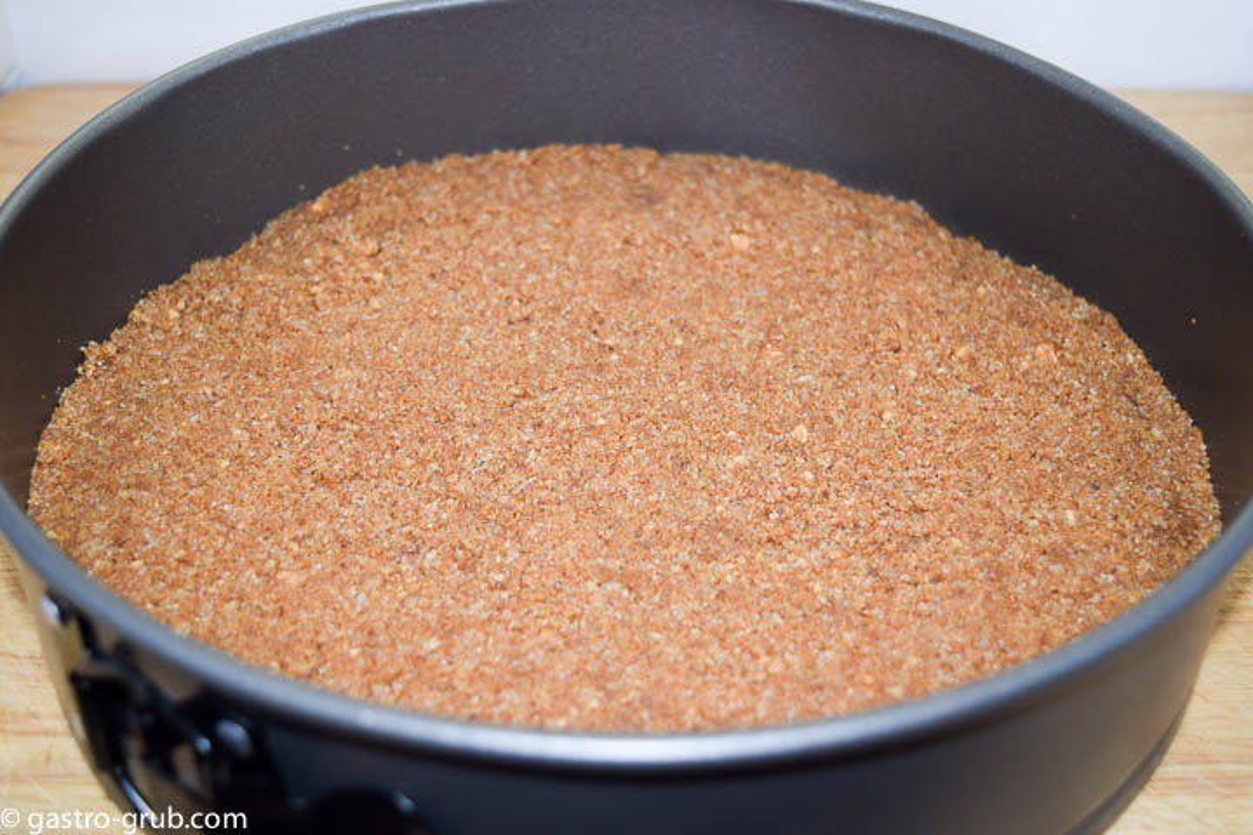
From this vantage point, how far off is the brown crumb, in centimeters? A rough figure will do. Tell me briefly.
Approximately 38 centimeters.
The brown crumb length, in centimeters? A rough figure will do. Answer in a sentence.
It's 23 centimeters long.
